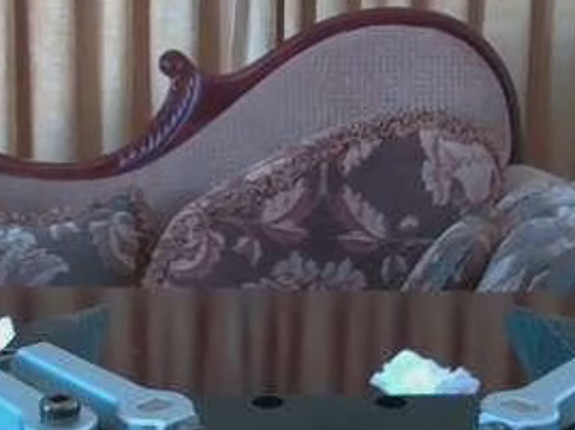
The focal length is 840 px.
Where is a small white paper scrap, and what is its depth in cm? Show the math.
Location: (409, 375)
Edge pixels: (375, 372), (469, 372)
Span in pixels = 469 - 375 = 94 px
Actual span ≈ 6.3 cm
Depth = focal length * actual span / span in pixels = 840 * 6.3 / 94 = 56.3 cm
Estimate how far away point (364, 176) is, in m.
1.695
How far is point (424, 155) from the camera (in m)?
1.694
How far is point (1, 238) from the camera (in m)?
1.707
